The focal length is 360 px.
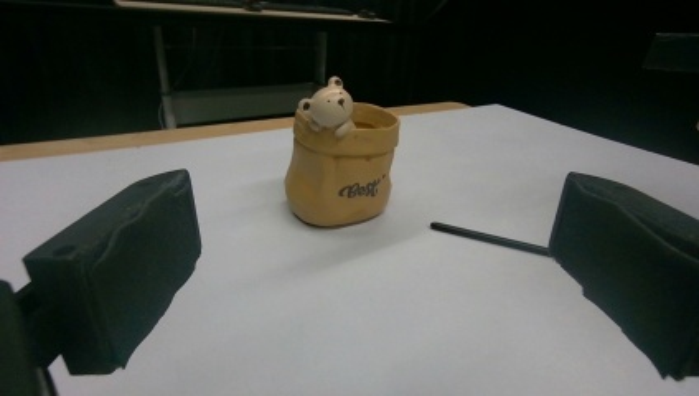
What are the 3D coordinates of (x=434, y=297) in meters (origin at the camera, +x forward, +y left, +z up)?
(0.216, -0.051, -0.060)

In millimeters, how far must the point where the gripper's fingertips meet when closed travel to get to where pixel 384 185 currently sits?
166

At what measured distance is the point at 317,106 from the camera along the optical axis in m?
0.220

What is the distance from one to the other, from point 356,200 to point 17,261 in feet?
0.697

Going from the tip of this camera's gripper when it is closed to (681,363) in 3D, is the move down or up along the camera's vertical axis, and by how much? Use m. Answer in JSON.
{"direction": "down", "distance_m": 0.026}

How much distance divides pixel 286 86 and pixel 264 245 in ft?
5.649

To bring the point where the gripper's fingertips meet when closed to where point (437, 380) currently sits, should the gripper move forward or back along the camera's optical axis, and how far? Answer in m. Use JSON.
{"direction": "forward", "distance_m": 0.057}

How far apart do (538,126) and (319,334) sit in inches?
21.37

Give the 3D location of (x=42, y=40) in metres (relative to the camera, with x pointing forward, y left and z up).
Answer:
(1.489, 1.288, 0.661)

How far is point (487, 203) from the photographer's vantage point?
1.079 ft

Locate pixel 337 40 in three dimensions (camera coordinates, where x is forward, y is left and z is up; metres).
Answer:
(2.365, 0.083, 1.045)

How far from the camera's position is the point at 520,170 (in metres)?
0.405

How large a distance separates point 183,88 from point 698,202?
192.3 cm

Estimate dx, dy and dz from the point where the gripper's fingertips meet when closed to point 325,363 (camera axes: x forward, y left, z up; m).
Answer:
(0.059, 0.021, -0.077)

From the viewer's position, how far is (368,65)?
2619 mm

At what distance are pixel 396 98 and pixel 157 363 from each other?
2938 millimetres

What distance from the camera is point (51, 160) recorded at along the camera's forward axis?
328mm

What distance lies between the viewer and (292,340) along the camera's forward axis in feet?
0.592

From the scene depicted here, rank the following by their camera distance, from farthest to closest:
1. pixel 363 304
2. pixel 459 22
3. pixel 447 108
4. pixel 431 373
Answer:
pixel 459 22 > pixel 447 108 > pixel 363 304 > pixel 431 373

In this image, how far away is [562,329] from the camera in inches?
7.99

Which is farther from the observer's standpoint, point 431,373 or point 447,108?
point 447,108

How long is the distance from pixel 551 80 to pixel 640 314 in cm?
99.2

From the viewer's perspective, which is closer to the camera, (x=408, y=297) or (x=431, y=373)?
(x=431, y=373)

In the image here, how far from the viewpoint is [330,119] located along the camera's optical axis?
0.223 metres

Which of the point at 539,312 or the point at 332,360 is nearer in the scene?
the point at 332,360

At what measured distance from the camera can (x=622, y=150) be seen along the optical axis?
1.658ft

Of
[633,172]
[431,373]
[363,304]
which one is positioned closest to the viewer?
[431,373]
